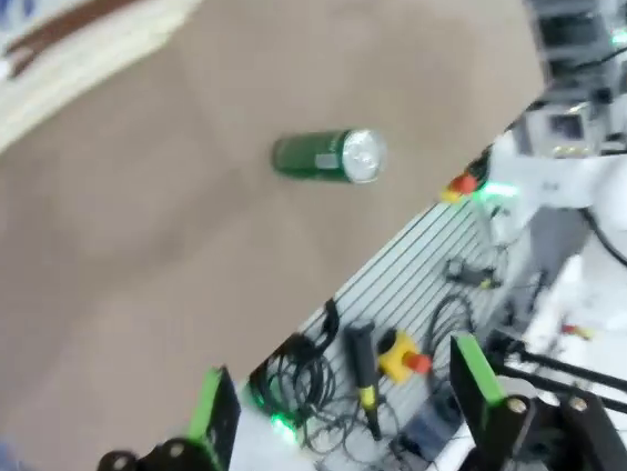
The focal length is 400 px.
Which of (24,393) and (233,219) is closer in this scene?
(24,393)

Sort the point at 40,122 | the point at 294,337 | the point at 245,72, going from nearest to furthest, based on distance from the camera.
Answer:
the point at 40,122 < the point at 245,72 < the point at 294,337

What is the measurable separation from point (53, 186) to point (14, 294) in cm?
10.8

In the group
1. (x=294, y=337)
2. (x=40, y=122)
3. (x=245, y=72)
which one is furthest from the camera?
(x=294, y=337)

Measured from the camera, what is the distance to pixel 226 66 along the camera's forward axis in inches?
16.39

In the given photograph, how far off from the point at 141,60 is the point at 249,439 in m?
0.495

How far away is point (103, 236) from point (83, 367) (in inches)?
5.32

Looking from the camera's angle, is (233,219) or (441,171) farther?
(441,171)

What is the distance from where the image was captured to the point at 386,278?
2.685 ft

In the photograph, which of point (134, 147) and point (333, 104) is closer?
point (134, 147)

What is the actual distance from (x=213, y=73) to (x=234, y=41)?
0.159 ft

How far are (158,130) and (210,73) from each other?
87 millimetres

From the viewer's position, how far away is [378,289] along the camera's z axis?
31.73 inches

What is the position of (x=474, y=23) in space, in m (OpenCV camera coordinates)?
(0.345, -0.457, 0.739)

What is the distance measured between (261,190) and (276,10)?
0.743 feet

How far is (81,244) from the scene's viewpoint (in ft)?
1.117

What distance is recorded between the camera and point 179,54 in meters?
0.379

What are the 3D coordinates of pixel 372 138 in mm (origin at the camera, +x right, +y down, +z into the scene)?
(59, -98, 396)

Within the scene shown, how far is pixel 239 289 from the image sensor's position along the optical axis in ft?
1.522

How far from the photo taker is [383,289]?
2.671 feet

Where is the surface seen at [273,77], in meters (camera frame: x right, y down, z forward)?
(-0.048, -0.189, 0.457)

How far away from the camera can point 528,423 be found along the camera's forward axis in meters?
0.091

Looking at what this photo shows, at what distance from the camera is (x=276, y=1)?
0.442 meters
